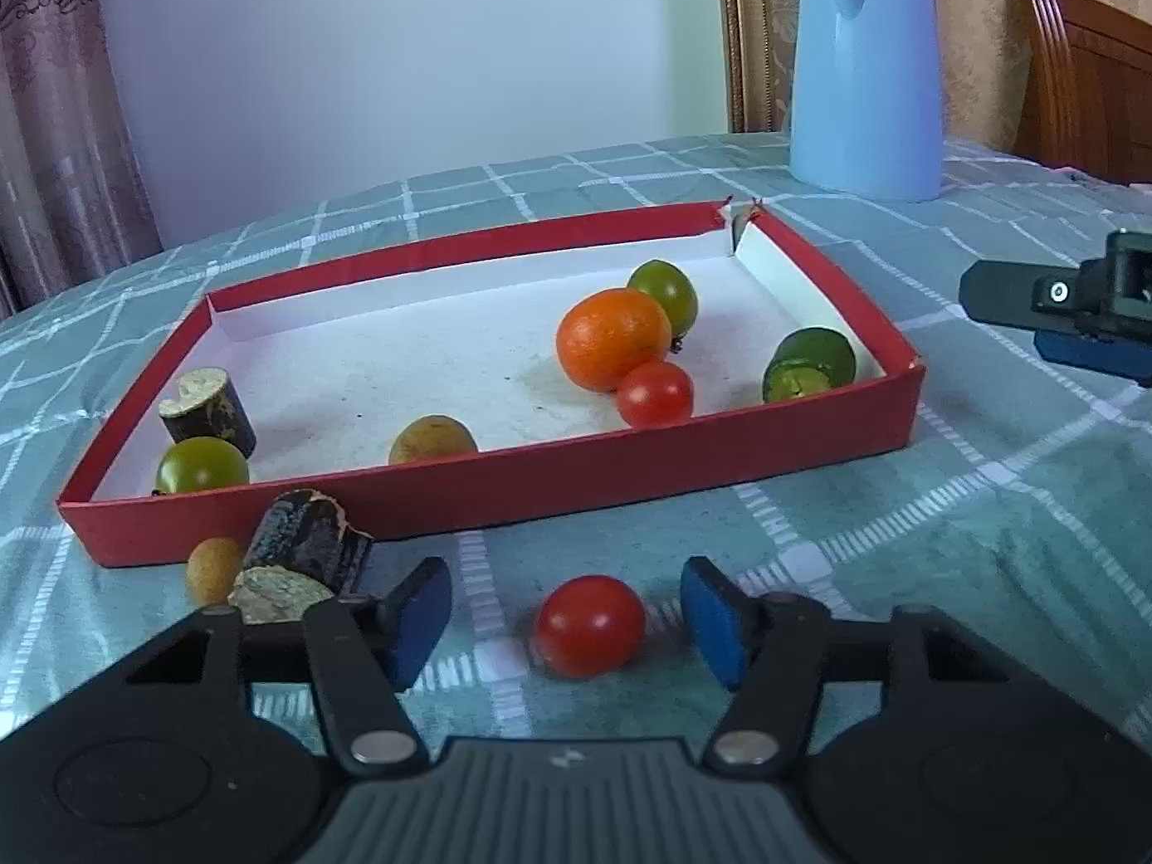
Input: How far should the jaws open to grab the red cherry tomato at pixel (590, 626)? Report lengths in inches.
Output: Maybe 1.1 in.
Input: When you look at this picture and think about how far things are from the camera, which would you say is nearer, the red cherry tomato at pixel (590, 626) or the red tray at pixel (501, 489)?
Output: Should be the red cherry tomato.
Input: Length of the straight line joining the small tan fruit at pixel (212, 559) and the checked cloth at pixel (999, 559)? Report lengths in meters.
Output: Approximately 0.235 m.
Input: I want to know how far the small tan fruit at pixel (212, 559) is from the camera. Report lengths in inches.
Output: 6.3 in, roughly.
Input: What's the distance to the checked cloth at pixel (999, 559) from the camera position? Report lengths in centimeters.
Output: The checked cloth at pixel (999, 559) sits about 14.9 cm away.
